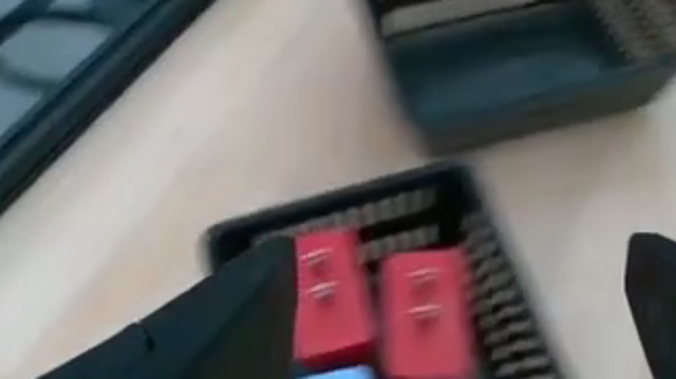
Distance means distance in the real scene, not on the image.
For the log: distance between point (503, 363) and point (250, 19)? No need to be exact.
10 inches
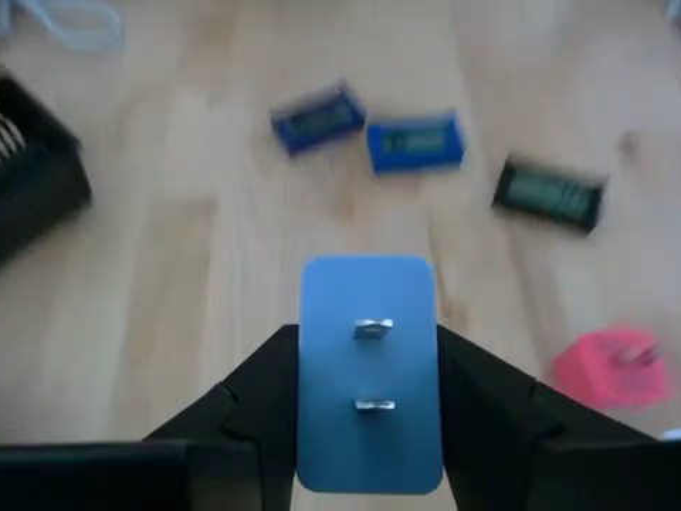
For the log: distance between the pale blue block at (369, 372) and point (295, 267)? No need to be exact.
8 inches
